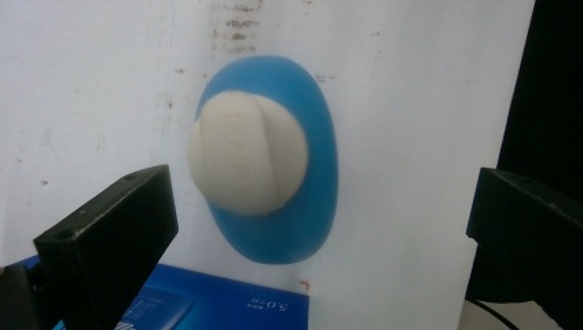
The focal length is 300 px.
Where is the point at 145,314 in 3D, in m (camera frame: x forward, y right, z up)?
(0.210, -0.104, -0.106)

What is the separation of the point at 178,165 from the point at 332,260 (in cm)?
16.7

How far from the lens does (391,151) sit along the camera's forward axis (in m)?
0.261

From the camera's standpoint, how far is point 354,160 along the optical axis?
0.866ft

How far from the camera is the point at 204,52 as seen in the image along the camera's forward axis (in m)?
0.265

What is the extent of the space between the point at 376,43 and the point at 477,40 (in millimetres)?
84

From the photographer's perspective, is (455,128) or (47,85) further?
(47,85)

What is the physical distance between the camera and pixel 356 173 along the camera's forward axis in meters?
0.265

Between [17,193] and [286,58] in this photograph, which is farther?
[17,193]

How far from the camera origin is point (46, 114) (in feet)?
0.924

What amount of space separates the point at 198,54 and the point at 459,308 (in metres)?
0.330

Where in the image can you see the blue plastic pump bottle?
(275, 161)

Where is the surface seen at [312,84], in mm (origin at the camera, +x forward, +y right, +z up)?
(260, 18, 70)

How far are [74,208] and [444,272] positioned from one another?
0.354m

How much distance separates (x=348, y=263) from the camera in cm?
27.2

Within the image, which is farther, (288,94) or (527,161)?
(527,161)

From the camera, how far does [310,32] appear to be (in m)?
0.257

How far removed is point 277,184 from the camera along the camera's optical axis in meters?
0.078
